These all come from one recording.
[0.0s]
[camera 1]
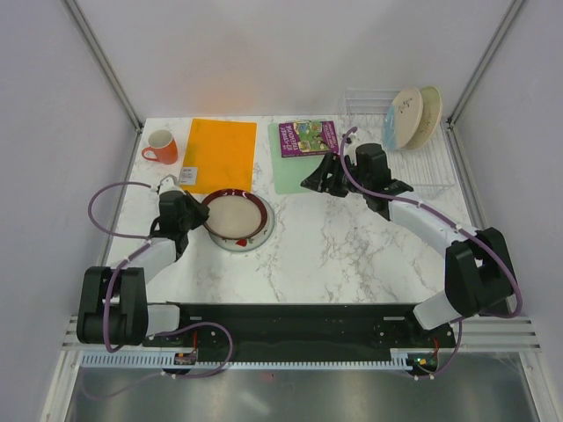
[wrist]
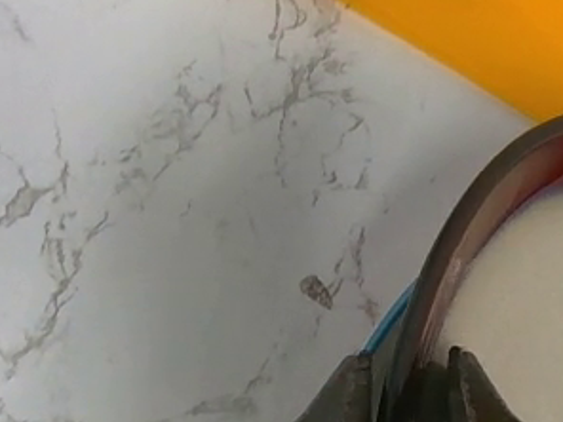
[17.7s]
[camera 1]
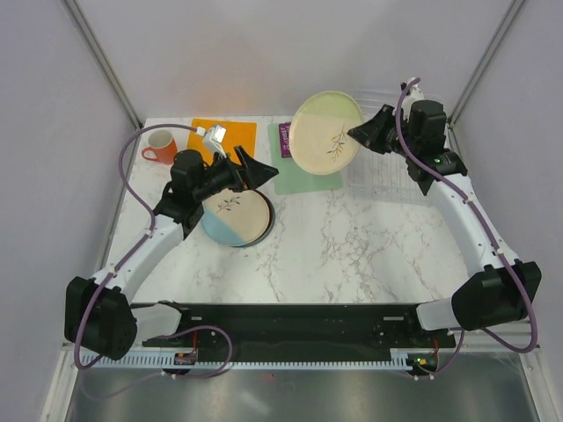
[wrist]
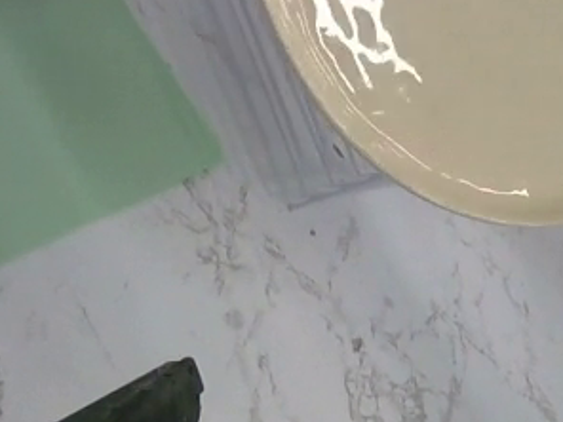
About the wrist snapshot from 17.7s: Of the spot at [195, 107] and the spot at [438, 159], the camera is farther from the spot at [195, 107].
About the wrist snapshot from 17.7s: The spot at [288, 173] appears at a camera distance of 0.53 m.
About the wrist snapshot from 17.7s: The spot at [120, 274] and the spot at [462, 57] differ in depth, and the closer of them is the spot at [462, 57].
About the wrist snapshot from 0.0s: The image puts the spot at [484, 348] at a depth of 0.17 m.
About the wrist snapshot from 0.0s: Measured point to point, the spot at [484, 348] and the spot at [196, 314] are 0.07 m apart.
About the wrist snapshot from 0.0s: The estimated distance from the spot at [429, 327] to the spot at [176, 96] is 0.09 m.
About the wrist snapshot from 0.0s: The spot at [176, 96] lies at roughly 0.19 m from the camera.
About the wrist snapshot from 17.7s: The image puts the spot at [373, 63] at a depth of 0.23 m.
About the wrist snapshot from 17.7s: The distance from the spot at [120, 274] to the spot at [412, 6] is 0.25 m.
